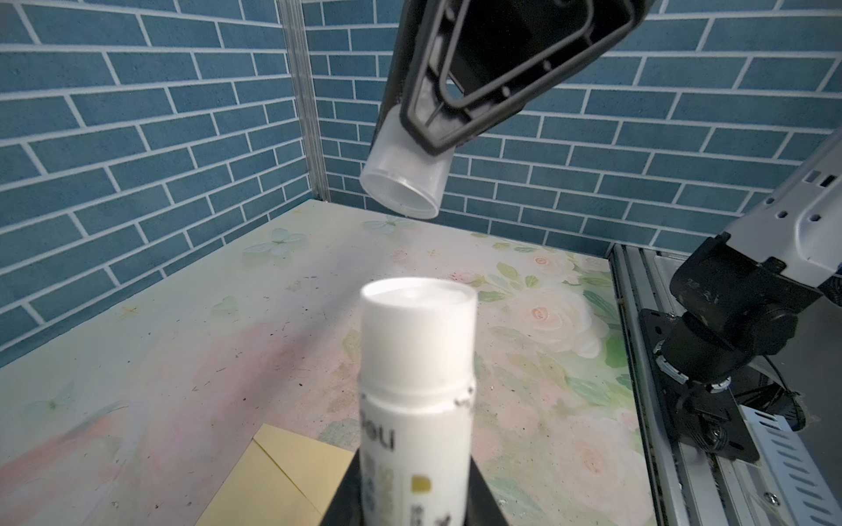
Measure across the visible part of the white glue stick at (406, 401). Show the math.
Real span ≈ 2.4 cm
Opposite edges: (360, 401), (473, 402)
Apparent span = √((473 - 360)² + (402 - 401)²) = 113 px
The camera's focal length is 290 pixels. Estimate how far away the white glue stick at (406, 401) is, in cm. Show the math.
Depth = focal length × real span / apparent span = 290 × 2.4 / 113 = 6.2 cm
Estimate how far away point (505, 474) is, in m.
0.27
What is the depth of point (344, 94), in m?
0.67
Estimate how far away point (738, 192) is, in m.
0.48
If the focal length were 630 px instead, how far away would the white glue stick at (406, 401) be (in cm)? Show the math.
Depth = focal length × real span / apparent span = 630 × 2.4 / 113 = 13.4 cm
